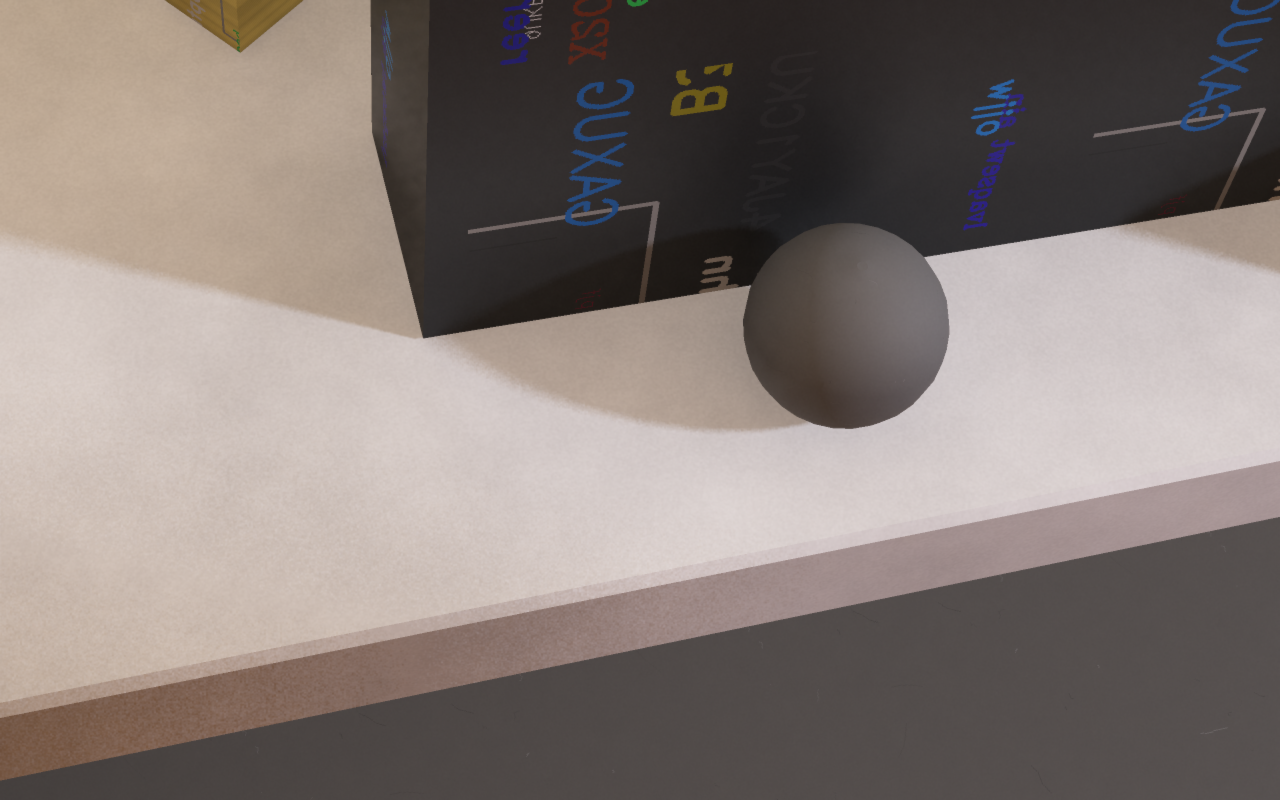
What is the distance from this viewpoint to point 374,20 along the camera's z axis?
1.585ft

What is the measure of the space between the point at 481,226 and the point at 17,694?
0.120 m

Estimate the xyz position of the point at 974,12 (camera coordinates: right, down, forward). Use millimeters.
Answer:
(60, -70, 447)

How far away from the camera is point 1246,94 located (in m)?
0.492

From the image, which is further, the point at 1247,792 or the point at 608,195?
the point at 1247,792

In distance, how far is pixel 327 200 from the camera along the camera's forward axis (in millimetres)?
509

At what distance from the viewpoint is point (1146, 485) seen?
49.1cm

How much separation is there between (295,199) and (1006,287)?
5.82 inches

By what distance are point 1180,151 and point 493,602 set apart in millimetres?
169

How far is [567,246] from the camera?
18.80 inches

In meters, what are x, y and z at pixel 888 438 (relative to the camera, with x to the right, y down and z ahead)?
(0.049, 0.008, 0.490)

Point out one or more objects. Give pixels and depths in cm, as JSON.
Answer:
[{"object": "ball", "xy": [846, 325], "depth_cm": 45.9}]

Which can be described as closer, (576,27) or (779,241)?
(576,27)

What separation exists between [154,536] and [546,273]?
91 mm

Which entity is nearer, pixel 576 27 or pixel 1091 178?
pixel 576 27

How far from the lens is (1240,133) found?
1.652ft

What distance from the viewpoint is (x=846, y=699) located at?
1.383m

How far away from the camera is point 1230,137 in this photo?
504 mm
